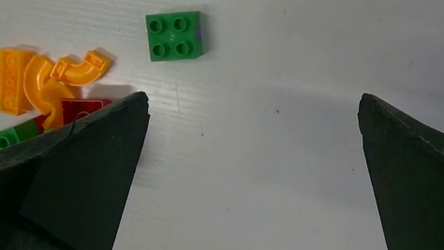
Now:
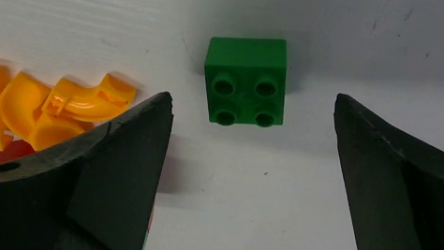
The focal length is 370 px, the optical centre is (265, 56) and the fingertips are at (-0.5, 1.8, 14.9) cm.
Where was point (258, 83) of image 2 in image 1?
[174, 20]
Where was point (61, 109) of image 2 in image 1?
[61, 75]
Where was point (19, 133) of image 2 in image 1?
[30, 98]
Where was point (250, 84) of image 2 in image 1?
[170, 21]
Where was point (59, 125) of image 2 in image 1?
[57, 87]
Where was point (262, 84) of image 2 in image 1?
[177, 20]
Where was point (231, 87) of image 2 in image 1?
[159, 25]
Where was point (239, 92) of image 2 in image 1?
[165, 28]
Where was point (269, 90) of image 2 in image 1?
[180, 24]
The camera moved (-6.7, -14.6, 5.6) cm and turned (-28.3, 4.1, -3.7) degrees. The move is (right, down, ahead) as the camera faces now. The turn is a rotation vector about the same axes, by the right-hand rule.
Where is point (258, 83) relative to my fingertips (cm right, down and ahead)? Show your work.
Match in image 1: (174, 20)
Lens distortion: small
With the camera's turn undone = (174, 20) rotated by (28.3, -4.1, 3.7) degrees = (133, -205)
Shift in y = -205 - 83 = -288 px
Pixels from centre = -205 - 56 = -261 px
Depth = (focal length × move down - pixels from centre × move ahead) / shift = (370 × (-14.6) - (-261) × 5.6) / (-288) = (-5402 - (-1461.6)) / (-288) = -3940.4 / (-288) = 13.7 cm
Right of the camera = (x - centre x) × depth / focal length = (258 - 265) × 13.7 / 370 = -0.3 cm
Down from the camera = (y - centre y) × depth / focal length = (83 - 56) × 13.7 / 370 = 1.0 cm
Offset = (right, down, depth) - fingertips = (-0.3, 1.0, 13.7) - (-0.5, 1.8, 14.9) = (0.2, -0.8, -1.2) cm
Between the fingers? maybe
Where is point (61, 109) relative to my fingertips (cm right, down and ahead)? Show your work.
Match in image 1: (61, 75)
Lens distortion: small
With the camera's turn undone = (61, 75) rotated by (28.3, -4.1, 3.7) degrees = (3, -141)
Shift in y = -141 - 109 = -250 px
Pixels from centre = -141 - 56 = -197 px
Depth = (focal length × move down - pixels from centre × move ahead) / shift = (370 × (-14.6) - (-197) × 5.6) / (-250) = (-5402 - (-1103.2)) / (-250) = -4298.8 / (-250) = 17.2 cm
Right of the camera = (x - centre x) × depth / focal length = (61 - 265) × 17.2 / 370 = -9.5 cm
Down from the camera = (y - centre y) × depth / focal length = (109 - 56) × 17.2 / 370 = 2.5 cm
Offset = (right, down, depth) - fingertips = (-9.5, 2.5, 17.2) - (-0.5, 1.8, 14.9) = (-9.0, 0.7, 2.3) cm
Between the fingers? no
